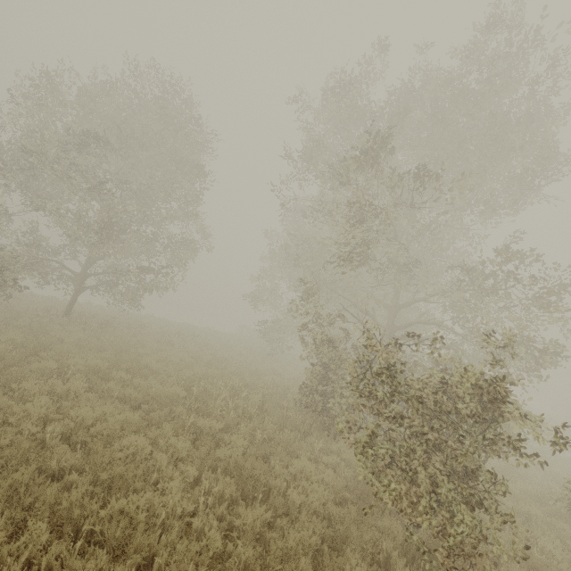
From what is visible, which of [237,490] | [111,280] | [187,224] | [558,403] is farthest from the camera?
[558,403]

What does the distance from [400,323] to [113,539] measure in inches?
660

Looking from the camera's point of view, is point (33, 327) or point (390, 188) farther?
point (33, 327)

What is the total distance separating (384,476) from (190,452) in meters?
4.03

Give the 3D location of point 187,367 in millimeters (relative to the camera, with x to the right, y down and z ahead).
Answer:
(-4472, 3737, 13070)

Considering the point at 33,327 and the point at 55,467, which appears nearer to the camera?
the point at 55,467

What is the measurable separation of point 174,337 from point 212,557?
52.9 ft

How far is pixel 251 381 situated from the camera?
13.8m

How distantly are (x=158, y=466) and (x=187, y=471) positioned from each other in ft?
1.85

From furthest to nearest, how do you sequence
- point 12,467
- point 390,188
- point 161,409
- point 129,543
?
1. point 390,188
2. point 161,409
3. point 12,467
4. point 129,543

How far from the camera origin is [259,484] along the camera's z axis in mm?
5684

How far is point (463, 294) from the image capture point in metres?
10.7

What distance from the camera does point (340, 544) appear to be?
4.97m

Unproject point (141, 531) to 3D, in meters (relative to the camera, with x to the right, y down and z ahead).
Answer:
(-1.94, 3.30, 3.84)

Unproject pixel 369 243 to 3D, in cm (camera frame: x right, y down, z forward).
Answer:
(304, -153, 1028)

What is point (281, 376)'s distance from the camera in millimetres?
16125

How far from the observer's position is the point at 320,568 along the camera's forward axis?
4234 millimetres

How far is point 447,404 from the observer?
15.8ft

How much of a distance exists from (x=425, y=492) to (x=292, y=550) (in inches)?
85.7

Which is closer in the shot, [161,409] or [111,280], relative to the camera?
[161,409]

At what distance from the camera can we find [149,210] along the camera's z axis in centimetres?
1767

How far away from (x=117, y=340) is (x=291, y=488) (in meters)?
11.8

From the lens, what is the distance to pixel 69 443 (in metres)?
5.98
